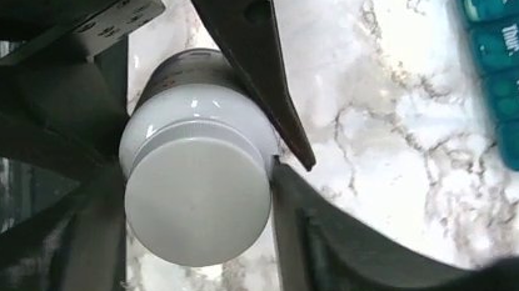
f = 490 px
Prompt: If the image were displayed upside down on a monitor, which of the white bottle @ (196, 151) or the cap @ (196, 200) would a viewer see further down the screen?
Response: The white bottle

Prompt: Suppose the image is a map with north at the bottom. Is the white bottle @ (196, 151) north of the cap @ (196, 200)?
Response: No

